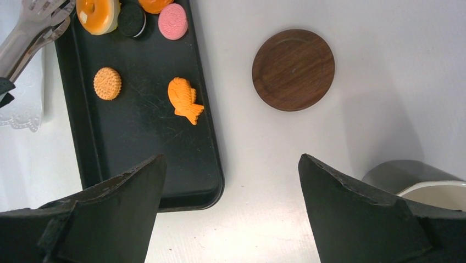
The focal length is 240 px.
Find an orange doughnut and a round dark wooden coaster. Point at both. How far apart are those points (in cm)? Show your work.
Orange doughnut: at (98, 12), depth ≈ 32.0 cm
Round dark wooden coaster: at (293, 66), depth ≈ 25.6 cm
Difference across the image ≈ 26.7 cm
Depth difference = 32.0 - 25.6 = 6.4 cm
Total distance = √(difference across the image² + depth difference²) = √(26.7² + 6.4²) = 27.5 cm
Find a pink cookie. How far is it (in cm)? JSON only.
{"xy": [172, 17], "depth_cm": 30.2}
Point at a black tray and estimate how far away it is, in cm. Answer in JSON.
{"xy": [127, 129], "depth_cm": 35.3}
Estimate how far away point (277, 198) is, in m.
0.279
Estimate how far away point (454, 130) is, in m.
0.215
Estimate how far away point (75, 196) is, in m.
0.082
